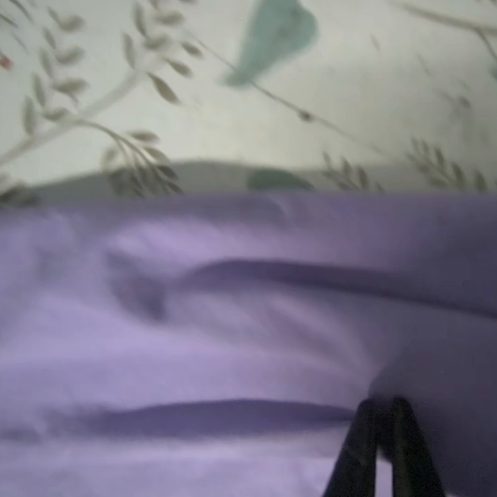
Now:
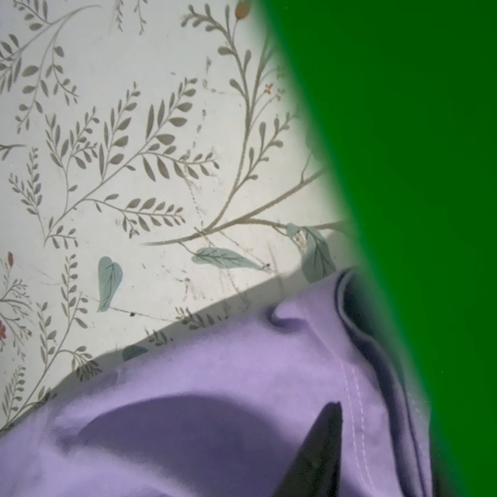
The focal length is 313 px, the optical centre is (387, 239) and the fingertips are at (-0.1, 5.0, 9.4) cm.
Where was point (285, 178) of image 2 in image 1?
out of view
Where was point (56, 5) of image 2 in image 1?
out of view
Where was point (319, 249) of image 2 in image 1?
out of view
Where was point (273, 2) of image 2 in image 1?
out of view
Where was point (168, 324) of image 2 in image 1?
[384, 160]
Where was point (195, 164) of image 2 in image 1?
out of view
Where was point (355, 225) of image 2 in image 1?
out of view
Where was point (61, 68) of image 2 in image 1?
out of view
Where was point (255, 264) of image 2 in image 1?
out of view
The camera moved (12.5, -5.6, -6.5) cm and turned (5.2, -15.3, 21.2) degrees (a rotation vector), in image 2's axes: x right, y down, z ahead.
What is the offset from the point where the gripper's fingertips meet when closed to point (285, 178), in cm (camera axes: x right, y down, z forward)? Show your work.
Same point in image 1: out of view, so can't triangulate
Estimated depth: about 12.6 cm
Right of the camera: about -4.1 cm
Down from the camera: about -2.3 cm
From the fingertips = (right, down, depth) - fingertips = (-4.1, -2.3, 12.6) - (-0.1, 5.0, 9.4) = (-4.0, -7.3, 3.2) cm
Between the fingers? no
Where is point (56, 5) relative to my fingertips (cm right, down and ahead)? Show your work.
Same point in image 1: out of view, so can't triangulate
Estimated depth: about 15.7 cm
Right of the camera: about -16.7 cm
Down from the camera: about -11.1 cm
From the fingertips = (right, down, depth) - fingertips = (-16.7, -11.1, 15.7) - (-0.1, 5.0, 9.4) = (-16.6, -16.1, 6.3) cm
Between the fingers? no
